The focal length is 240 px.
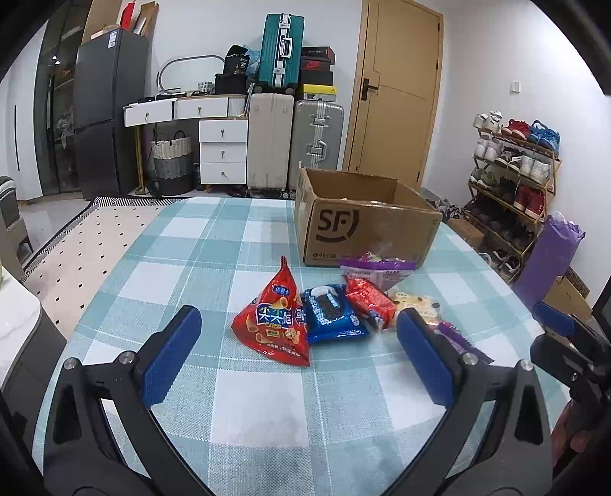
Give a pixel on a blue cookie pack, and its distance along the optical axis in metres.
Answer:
(332,313), 0.291 metres

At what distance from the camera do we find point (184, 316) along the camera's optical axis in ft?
0.309

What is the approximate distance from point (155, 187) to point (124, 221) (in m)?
0.594

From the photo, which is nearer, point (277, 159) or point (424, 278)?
point (424, 278)

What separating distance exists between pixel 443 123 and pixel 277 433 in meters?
3.180

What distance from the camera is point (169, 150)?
179.4 cm

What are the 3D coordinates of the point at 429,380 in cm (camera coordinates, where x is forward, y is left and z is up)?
(6.9, -5.0, -5.5)

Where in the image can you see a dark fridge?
(107, 111)

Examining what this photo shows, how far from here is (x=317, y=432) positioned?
0.583 feet

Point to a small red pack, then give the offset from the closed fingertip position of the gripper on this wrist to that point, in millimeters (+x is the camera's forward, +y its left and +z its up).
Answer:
[370, 301], offset (153, -91, -44)

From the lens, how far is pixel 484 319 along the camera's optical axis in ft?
1.057

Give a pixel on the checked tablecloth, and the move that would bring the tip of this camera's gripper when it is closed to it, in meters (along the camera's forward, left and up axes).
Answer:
[264, 401], offset (0.075, 0.038, -0.137)

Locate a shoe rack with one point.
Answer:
(512, 168)

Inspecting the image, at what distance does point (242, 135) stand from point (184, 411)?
2042mm

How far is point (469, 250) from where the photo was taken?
0.550 metres

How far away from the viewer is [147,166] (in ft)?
6.928

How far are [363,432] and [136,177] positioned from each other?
2804mm

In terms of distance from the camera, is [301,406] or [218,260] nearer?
[301,406]

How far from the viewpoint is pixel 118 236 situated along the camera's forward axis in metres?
1.405

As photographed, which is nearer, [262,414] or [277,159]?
[262,414]

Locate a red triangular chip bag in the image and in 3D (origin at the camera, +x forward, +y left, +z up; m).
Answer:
(277,319), at (0.245, 0.025, -0.086)

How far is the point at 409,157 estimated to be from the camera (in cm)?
264.2

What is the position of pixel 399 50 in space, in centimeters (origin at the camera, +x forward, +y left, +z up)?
(191.5, -118.3, 226.1)
